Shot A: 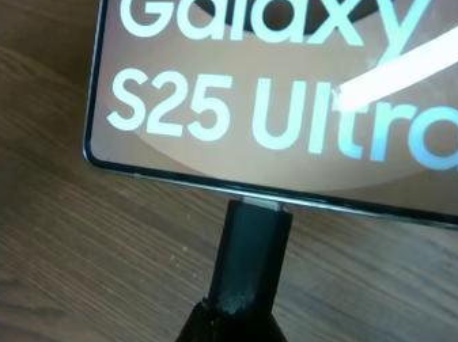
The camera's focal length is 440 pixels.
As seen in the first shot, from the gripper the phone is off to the right.
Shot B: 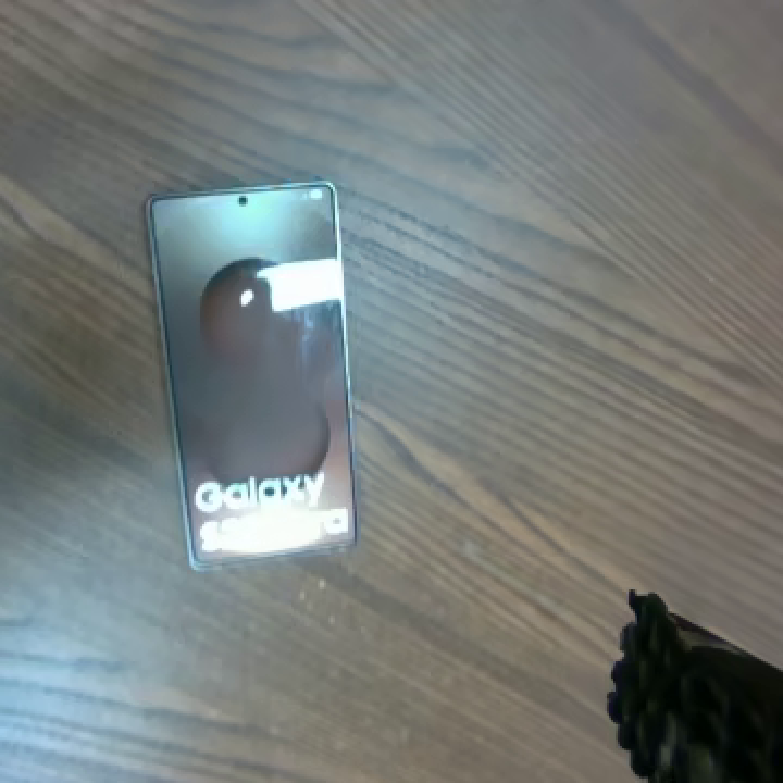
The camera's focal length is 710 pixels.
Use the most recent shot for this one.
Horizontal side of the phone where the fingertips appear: right
